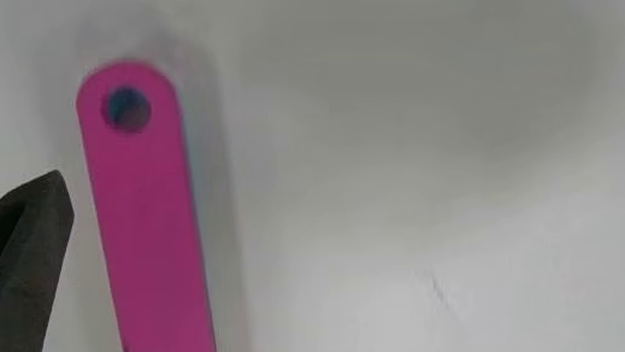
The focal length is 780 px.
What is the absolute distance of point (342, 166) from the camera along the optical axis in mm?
171

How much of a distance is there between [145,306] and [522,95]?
0.093 m

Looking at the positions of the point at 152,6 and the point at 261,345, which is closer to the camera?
the point at 152,6

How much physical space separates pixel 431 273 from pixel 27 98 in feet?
0.316

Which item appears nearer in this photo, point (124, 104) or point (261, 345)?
point (124, 104)

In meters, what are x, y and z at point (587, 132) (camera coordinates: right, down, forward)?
(0.060, -0.009, 0.171)

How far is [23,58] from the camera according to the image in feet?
0.531

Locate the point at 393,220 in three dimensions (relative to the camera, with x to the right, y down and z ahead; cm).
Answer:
(1.8, 1.0, 17.5)

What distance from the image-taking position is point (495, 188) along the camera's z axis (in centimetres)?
17.3

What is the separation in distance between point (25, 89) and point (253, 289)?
6.5 centimetres

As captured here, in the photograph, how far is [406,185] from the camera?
0.566ft

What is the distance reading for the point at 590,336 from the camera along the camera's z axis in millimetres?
185

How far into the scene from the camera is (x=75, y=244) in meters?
0.173

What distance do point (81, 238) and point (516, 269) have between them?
99 millimetres

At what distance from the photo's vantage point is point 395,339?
18.3 cm

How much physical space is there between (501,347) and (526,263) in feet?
0.073

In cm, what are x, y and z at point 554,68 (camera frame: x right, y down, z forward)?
(5.2, -2.3, 16.6)

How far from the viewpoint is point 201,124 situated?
16.7 cm

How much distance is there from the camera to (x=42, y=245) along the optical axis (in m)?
0.111

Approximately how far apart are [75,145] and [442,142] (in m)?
0.079
